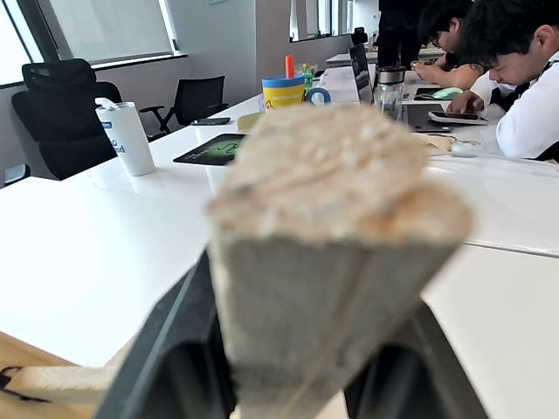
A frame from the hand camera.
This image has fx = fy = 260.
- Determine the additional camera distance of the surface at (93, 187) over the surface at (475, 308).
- 15 inches.
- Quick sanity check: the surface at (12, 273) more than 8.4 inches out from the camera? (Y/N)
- Y.
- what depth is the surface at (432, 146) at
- 26 inches.
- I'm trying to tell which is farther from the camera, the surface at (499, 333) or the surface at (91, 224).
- The surface at (91, 224).
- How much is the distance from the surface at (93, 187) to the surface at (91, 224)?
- 8 inches.
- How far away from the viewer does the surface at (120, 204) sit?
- 22 inches.
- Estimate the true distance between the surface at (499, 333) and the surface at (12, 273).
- 25 inches.
